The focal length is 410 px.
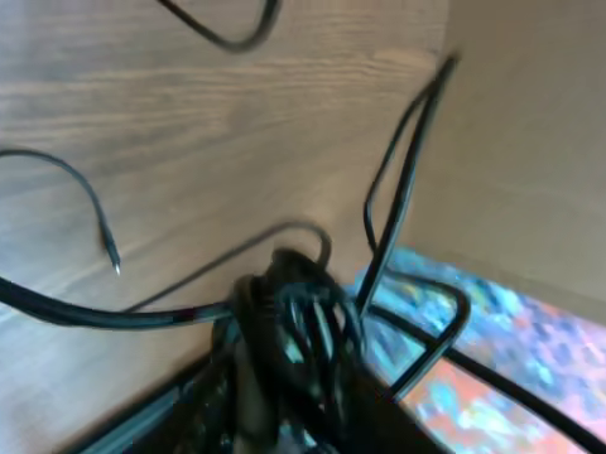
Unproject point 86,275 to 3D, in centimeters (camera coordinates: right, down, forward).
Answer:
(-20.4, 4.6, 38.0)

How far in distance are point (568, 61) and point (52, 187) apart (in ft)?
2.52

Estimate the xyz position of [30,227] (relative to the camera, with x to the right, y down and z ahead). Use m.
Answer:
(-0.222, 0.000, 0.328)

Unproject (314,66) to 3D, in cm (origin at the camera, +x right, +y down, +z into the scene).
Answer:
(1.5, -20.8, 53.1)

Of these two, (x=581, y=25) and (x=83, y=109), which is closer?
(x=83, y=109)

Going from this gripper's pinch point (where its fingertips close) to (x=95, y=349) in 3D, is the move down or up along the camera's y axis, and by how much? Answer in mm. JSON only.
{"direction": "down", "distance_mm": 93}

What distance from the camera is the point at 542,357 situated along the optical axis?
35.19 inches

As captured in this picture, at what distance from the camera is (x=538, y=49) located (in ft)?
2.29

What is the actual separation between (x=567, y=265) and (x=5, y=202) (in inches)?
34.56

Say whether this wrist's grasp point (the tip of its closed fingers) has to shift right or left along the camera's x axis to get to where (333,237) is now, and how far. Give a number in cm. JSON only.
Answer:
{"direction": "right", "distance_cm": 5.6}

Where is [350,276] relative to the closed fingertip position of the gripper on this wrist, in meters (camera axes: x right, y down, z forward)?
(0.096, 0.065, 0.723)

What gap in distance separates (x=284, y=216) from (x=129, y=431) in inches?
13.00

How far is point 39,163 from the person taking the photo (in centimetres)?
31.8

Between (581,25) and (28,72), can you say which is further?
(581,25)

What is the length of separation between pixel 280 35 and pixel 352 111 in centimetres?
19.7

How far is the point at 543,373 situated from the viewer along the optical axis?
35.58 inches

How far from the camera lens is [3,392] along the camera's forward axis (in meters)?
0.35

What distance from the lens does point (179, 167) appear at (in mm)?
422

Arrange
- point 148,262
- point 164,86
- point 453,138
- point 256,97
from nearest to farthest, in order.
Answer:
point 164,86, point 148,262, point 256,97, point 453,138

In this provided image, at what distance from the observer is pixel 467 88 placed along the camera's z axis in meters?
0.79

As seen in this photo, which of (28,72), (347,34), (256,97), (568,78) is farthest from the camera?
(568,78)

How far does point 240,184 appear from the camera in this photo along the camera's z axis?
49.8 cm

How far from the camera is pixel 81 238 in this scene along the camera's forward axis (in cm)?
36.5

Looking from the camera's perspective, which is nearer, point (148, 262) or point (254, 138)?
point (148, 262)

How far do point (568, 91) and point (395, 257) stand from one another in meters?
0.52

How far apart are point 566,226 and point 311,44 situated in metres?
0.58

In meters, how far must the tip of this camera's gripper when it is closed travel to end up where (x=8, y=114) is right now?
0.31
